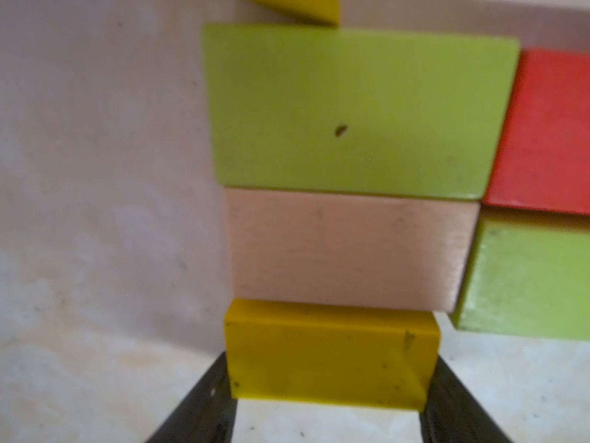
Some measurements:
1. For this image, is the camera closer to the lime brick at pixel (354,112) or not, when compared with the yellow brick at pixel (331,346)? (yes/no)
Yes.
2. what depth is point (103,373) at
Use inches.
4.5 in.
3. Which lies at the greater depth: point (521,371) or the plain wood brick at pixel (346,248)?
Point (521,371).
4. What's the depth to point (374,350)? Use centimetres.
7.3 cm.
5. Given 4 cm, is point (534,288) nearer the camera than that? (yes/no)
No.
